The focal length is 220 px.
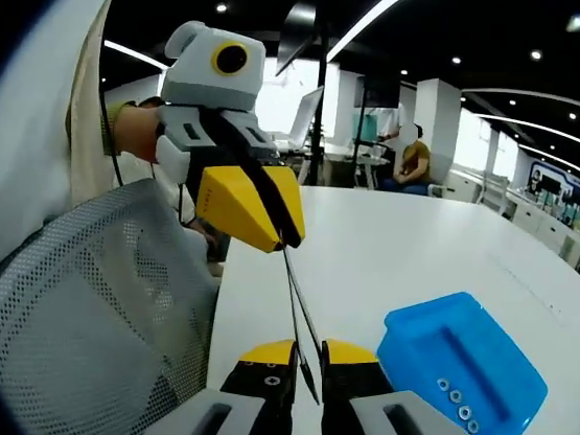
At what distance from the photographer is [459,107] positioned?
2819mm

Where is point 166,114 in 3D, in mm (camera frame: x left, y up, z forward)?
(84, 70, 121)

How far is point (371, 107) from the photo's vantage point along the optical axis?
165.8 centimetres

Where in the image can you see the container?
(493,406)

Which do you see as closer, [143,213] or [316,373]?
[316,373]

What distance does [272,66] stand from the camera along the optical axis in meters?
3.624

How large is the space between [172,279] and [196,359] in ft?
0.275

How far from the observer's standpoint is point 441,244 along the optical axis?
0.399 m

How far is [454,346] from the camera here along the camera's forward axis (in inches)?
6.27

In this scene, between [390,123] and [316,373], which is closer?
[316,373]

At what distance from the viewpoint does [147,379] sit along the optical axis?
113mm

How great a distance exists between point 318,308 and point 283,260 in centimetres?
10.6

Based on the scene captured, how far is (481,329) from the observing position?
0.140m

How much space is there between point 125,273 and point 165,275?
1.92 inches

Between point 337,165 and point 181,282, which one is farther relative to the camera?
point 337,165

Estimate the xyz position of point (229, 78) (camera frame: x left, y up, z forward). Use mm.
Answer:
(46, 102, 135)

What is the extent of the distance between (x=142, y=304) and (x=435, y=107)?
168.71 inches

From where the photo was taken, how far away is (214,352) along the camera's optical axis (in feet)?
0.556
